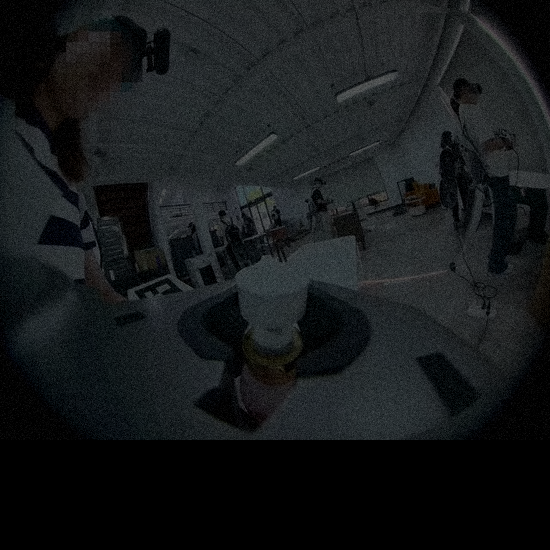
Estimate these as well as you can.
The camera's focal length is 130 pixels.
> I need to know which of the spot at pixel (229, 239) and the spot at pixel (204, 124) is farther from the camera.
the spot at pixel (229, 239)
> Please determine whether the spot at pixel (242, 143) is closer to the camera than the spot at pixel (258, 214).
yes
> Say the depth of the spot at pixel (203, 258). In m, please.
2.15 m
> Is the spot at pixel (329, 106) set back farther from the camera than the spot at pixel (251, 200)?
no
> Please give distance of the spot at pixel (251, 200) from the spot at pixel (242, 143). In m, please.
2.55 m
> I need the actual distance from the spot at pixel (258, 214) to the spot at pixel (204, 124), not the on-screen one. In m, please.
3.49 m
